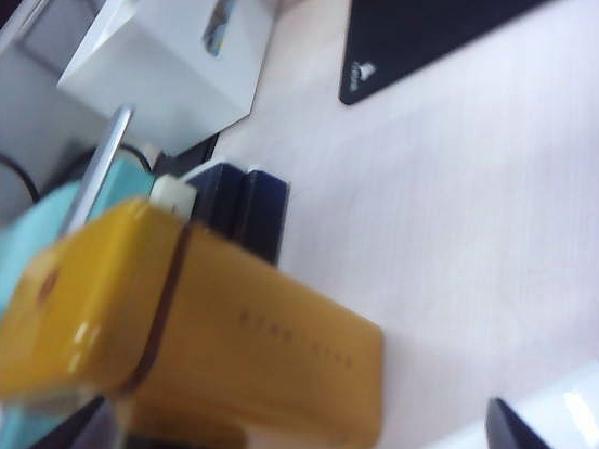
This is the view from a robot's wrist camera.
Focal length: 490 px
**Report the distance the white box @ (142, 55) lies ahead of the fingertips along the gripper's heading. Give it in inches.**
13.4 inches

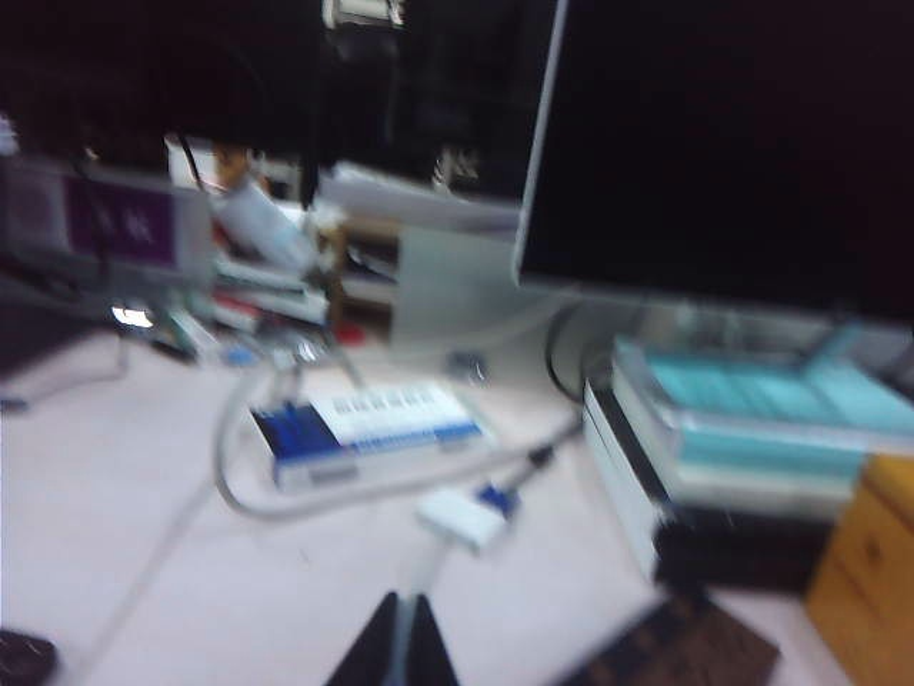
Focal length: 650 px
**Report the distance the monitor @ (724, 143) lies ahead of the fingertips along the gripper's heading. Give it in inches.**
15.9 inches

